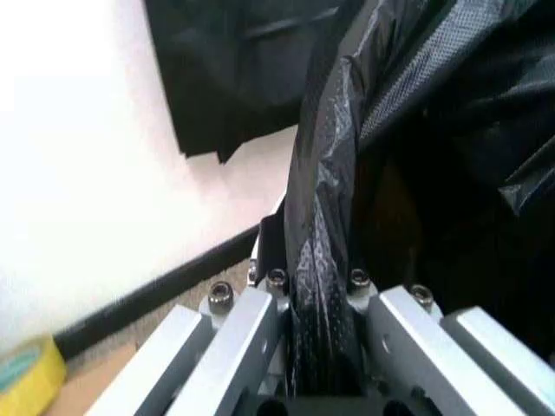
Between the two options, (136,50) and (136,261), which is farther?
(136,261)

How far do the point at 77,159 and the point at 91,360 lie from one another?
0.28 meters

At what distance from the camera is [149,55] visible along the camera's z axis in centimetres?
35.6

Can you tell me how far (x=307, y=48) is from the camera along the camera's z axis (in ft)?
1.22

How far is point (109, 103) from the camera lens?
360 mm

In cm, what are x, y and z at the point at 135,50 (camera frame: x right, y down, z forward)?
(-17.5, -14.9, 34.7)

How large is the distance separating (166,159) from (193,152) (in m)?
0.06

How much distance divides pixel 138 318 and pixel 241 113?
364mm

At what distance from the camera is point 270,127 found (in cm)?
40.9

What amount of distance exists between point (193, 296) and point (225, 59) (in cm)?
35.1

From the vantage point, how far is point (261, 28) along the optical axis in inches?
13.26

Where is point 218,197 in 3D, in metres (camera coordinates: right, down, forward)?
(-0.101, -0.017, 0.497)

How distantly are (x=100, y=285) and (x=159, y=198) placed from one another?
0.524 feet

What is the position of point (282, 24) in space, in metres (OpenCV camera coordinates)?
(0.007, -0.172, 0.346)

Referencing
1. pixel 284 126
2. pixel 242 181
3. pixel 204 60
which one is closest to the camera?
pixel 204 60

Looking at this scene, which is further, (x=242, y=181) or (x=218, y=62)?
(x=242, y=181)

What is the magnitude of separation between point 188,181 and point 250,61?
7.34 inches

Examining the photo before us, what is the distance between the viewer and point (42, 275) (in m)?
0.42

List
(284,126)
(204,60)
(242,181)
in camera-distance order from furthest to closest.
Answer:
(242,181) > (284,126) > (204,60)

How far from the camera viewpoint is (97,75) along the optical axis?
341mm

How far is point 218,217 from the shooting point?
517mm

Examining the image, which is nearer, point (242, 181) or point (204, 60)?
point (204, 60)

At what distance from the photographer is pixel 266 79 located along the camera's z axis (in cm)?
36.8
